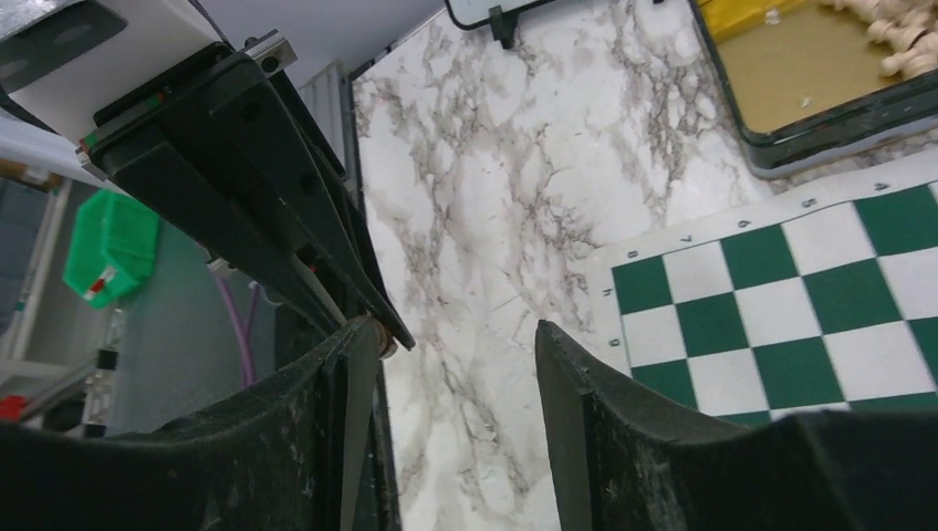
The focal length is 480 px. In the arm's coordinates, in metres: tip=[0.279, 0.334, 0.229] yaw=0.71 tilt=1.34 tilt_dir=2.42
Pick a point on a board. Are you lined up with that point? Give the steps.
Board: pixel (767, 303)
Where the gripper would land if it went straight down: (634, 412)
Offset right in the image ≈ 0.089 m
Offset up in the image ≈ 0.057 m
Image right, in the arm's axes = (cos(yaw), sin(yaw)) = (cos(0.71), sin(0.71)) = (0.758, 0.652)
Image up, in the arm's axes = (-sin(yaw), cos(yaw)) = (-0.652, 0.758)
Move = offset right × image right + offset up × image up = 0.089 × (0.758, 0.652) + 0.057 × (-0.652, 0.758) = (0.030, 0.101) m
Target = tip + move = (0.279, 0.334) + (0.030, 0.101) = (0.309, 0.435) m
Length of the move = √(0.030² + 0.101²) = 0.105 m
Lined up (within 0.02 m)? 0.105 ≥ 0.02, so no
